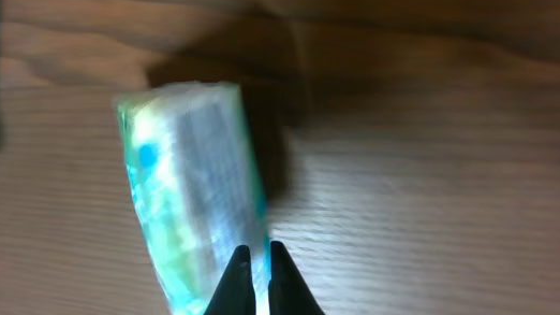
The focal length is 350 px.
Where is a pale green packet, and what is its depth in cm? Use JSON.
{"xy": [195, 186], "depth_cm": 10.4}
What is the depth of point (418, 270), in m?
0.131
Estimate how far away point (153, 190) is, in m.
0.104
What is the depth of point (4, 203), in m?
0.171
